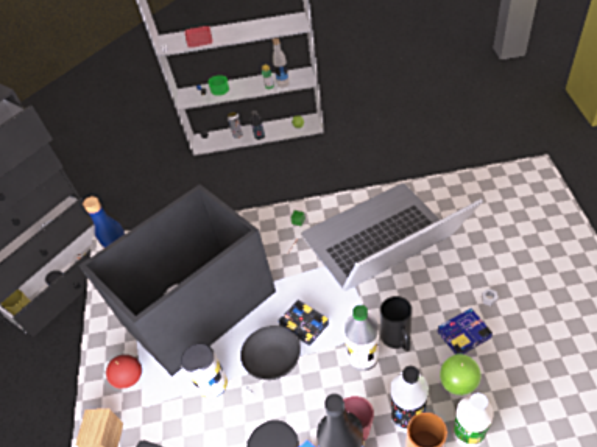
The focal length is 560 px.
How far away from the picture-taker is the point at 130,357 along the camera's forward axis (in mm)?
1185

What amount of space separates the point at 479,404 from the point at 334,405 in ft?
0.967

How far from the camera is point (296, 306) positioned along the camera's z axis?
4.105 ft

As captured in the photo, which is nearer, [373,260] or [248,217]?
[373,260]

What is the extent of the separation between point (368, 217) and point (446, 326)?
1.228 feet

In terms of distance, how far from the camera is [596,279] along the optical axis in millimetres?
1226

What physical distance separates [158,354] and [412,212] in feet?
2.287

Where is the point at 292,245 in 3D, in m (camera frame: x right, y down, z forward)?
(-0.014, 0.055, 1.410)

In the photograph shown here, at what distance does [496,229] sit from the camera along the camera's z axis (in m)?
1.361

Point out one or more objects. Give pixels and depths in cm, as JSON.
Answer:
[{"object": "can", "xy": [204, 371], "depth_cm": 107.3}, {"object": "bowl", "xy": [270, 352], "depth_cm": 120.7}, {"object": "block", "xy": [100, 433], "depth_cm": 106.3}, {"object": "bottle", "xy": [362, 338], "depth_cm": 105.7}]

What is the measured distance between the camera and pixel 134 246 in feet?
3.991

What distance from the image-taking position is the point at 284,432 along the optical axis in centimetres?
108.3

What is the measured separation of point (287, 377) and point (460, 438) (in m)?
0.375

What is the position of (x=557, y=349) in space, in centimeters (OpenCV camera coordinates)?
(54.5, 26.4, 112.4)

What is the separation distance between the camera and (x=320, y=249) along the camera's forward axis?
1.372 m

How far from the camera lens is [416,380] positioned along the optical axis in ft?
3.055
